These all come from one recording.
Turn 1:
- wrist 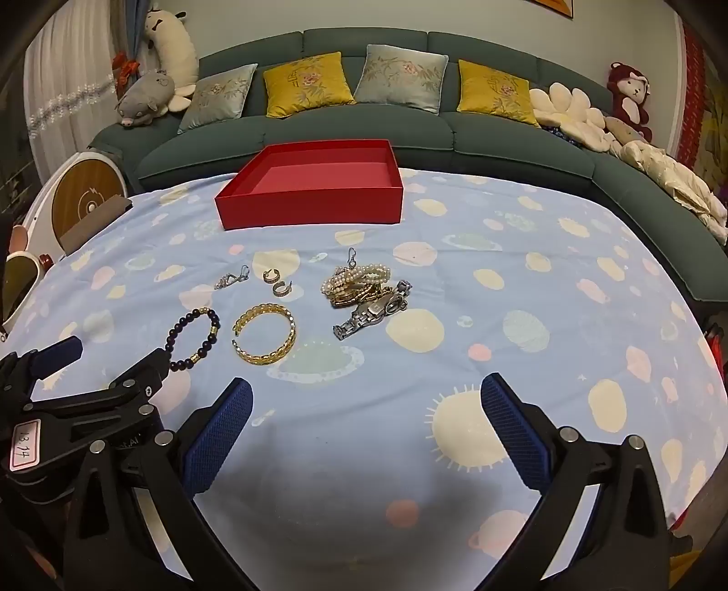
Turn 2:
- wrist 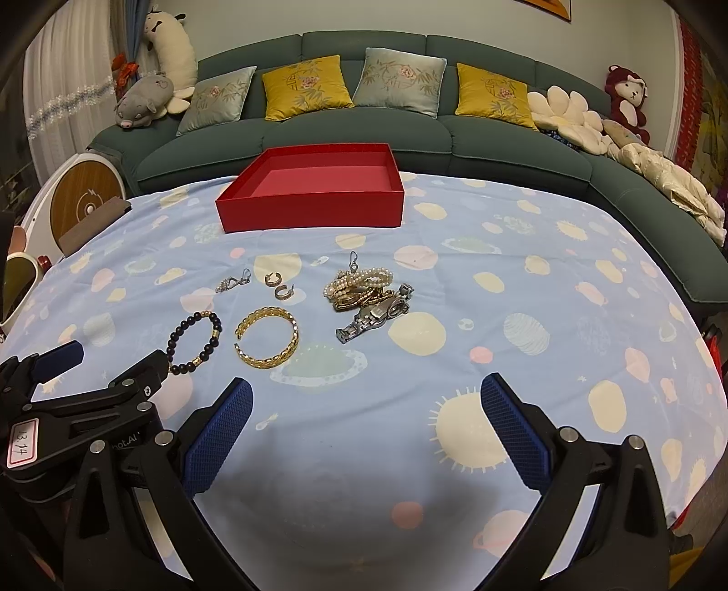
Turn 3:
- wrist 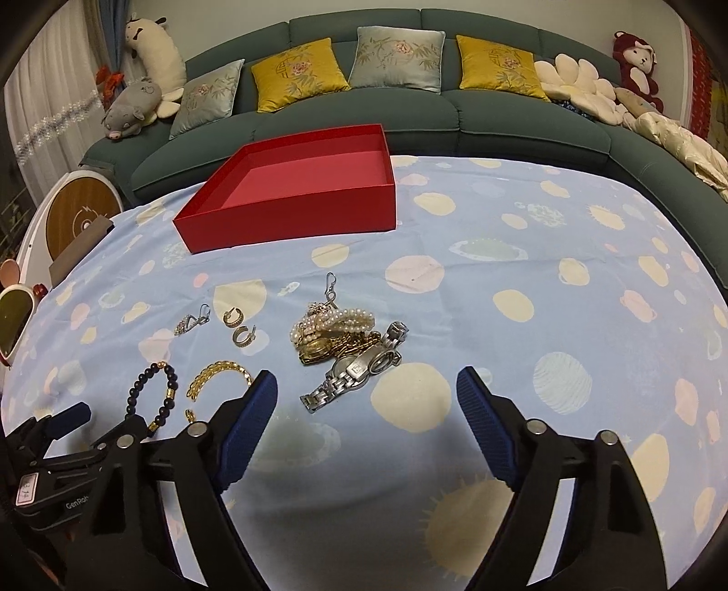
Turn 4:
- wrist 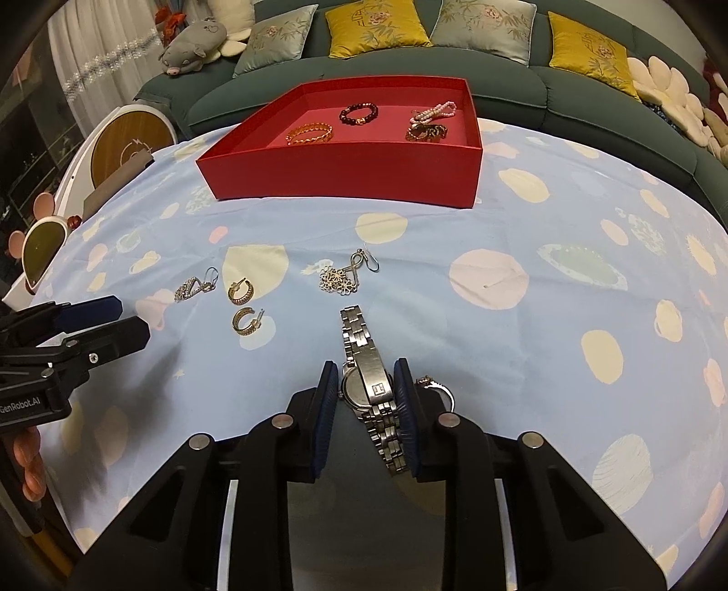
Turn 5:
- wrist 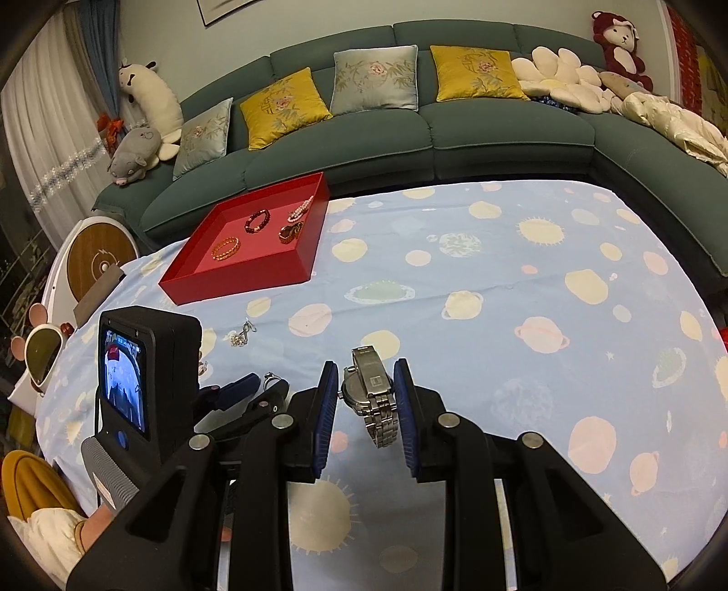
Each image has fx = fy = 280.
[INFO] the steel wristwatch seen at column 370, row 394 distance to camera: 115mm
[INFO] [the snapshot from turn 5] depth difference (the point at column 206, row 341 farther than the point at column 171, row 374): 207mm
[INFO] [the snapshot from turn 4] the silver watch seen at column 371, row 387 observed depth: 108mm
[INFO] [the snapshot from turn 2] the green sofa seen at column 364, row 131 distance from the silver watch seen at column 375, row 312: 890mm
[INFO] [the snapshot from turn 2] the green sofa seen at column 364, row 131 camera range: 889mm
